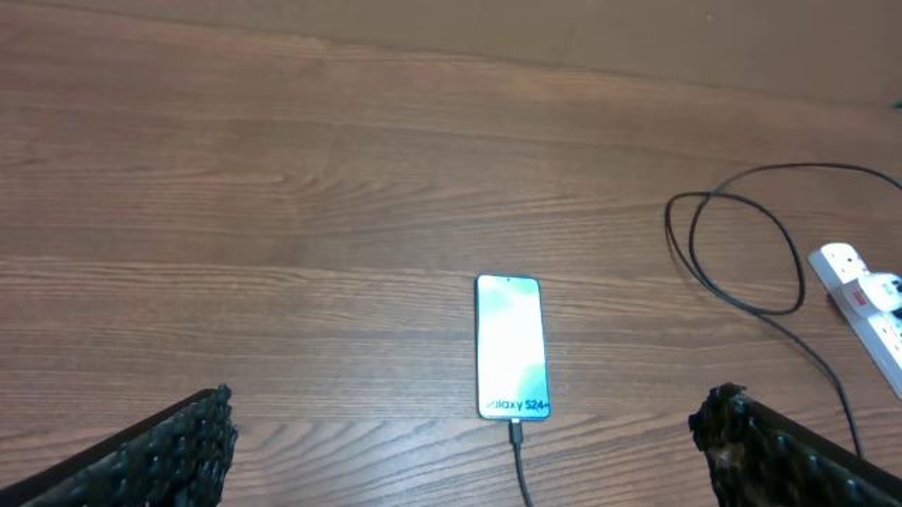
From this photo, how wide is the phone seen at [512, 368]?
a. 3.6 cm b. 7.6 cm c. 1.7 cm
b

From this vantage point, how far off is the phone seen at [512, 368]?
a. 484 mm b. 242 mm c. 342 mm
a

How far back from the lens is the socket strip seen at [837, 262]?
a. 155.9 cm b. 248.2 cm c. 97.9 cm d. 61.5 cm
d

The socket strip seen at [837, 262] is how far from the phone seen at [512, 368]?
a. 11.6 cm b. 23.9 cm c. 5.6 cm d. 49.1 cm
d

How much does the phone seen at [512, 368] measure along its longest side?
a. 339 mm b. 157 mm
b

